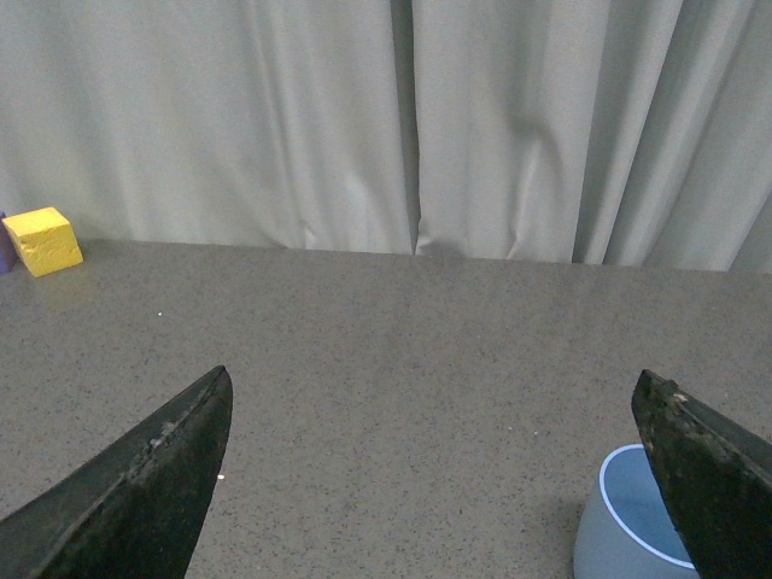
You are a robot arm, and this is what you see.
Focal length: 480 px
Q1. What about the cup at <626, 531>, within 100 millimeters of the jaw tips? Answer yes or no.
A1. No

